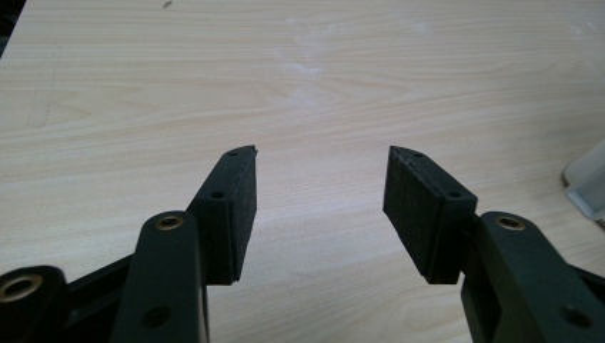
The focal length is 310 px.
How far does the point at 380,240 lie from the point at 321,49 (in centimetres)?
18.8

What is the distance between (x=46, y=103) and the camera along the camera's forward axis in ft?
0.650

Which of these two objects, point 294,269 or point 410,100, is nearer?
point 294,269

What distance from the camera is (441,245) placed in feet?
0.265

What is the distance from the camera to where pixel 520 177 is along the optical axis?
22.4cm

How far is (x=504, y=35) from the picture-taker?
0.368m

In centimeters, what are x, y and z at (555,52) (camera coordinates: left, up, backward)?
(-29.7, 14.0, -36.1)

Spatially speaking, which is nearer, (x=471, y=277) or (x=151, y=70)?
(x=471, y=277)

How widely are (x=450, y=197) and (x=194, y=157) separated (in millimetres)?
154

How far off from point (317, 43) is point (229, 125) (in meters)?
0.135

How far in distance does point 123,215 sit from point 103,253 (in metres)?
0.021

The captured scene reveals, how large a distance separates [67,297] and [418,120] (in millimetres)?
240

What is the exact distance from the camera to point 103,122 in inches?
7.73

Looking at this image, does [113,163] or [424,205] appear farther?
[113,163]

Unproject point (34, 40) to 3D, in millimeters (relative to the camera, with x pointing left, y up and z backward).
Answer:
(202, 99, -232)

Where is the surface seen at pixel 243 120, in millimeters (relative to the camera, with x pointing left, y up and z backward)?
(41, 35, -215)

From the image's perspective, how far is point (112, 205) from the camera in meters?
0.164

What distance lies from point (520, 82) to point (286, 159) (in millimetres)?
264

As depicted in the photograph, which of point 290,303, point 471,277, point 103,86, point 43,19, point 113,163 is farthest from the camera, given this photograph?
point 43,19

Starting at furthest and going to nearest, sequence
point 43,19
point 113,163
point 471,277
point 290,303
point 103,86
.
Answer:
point 43,19 > point 103,86 > point 113,163 > point 290,303 > point 471,277

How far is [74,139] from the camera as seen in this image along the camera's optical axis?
185 millimetres

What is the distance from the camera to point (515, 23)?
393 millimetres

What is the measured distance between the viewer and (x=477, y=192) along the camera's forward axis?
0.209 m
